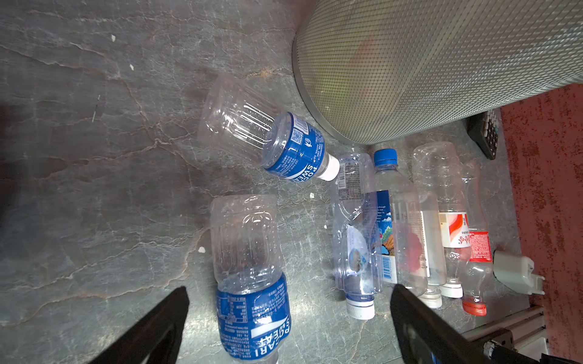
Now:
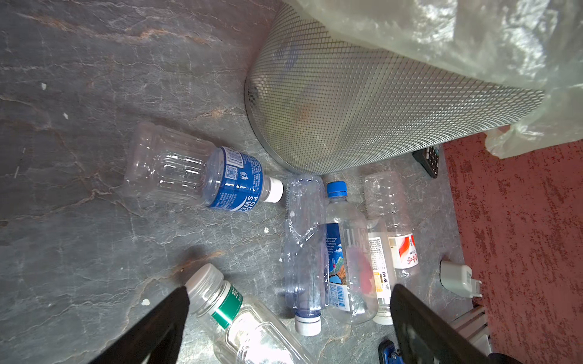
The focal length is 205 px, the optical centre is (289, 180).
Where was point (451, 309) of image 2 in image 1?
[504, 304]
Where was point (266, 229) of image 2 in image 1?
[311, 195]
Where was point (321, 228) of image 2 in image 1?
[369, 198]
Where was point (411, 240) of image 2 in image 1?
[464, 219]
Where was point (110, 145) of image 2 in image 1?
[169, 98]
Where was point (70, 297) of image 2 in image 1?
[139, 236]
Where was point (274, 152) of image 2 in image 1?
[322, 116]
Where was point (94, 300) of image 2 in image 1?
[158, 241]
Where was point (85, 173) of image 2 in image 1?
[148, 122]
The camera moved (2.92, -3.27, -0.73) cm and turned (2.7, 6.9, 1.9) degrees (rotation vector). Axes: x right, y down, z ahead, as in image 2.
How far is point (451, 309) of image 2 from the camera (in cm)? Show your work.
Same point in image 1: (504, 304)
Lens distortion: small, but non-square pixels can throw off triangulation
Estimated depth ≈ 50.2 cm
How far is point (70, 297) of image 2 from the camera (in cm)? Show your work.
Same point in image 1: (139, 236)
Lens distortion: small, but non-square pixels can throw off triangulation
Estimated depth ≈ 17.1 cm
